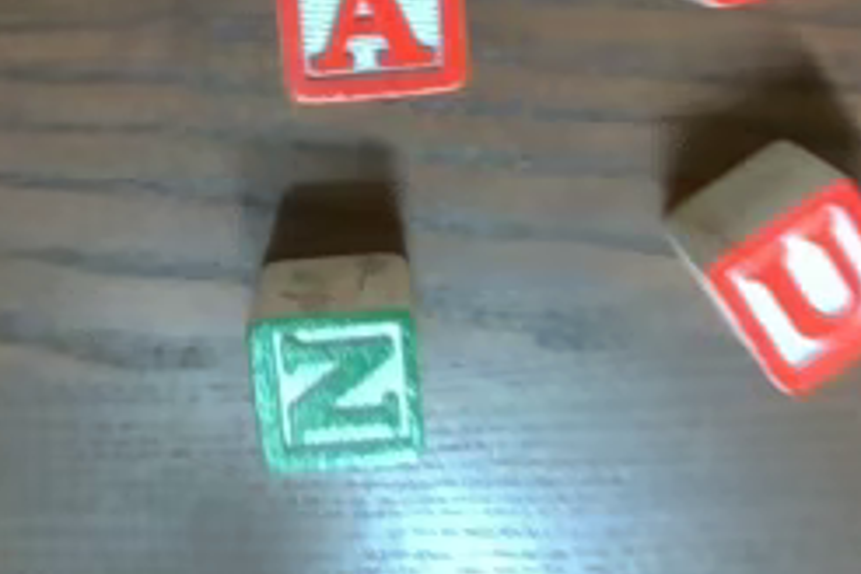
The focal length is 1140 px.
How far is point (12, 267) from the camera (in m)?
0.222
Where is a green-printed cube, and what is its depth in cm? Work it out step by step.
Pixel: (334, 316)
Opposite edges: (327, 259), (342, 468)
Span in the image = sqrt((342 - 327)^2 + (468 - 259)^2) = 210 px
Physical span ≈ 3.8 cm
Depth = focal length * physical span / span in the image = 1140 * 3.8 / 210 = 20.6 cm
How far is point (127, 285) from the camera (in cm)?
22.4
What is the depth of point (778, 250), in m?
0.196
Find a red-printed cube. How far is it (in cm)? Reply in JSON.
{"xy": [376, 43], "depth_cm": 18.6}
